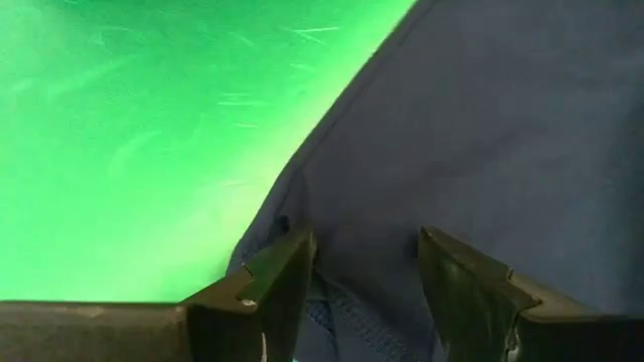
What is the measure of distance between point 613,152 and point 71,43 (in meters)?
0.21

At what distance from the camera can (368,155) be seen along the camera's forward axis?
0.12 m

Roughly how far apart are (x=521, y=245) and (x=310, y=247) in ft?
0.26

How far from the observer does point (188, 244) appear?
107mm

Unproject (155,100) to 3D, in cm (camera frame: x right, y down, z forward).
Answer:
(-6.0, -3.0, 11.4)

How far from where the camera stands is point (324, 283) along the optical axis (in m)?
0.11

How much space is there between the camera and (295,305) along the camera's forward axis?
8.4 cm

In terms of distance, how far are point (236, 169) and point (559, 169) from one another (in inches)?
4.80

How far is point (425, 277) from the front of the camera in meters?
0.10

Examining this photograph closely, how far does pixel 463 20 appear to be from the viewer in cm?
13.0

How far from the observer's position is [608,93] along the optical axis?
129 millimetres

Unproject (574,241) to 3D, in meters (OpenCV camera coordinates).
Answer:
(0.093, 0.022, 0.121)

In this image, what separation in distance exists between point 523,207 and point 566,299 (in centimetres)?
6.9

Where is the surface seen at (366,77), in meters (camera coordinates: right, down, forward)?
(0.016, -0.040, 0.123)

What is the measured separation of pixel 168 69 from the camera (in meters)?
0.12

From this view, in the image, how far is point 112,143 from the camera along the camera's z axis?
11.1 centimetres

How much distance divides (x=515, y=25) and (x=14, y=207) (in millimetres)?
194

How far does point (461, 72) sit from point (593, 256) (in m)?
0.09
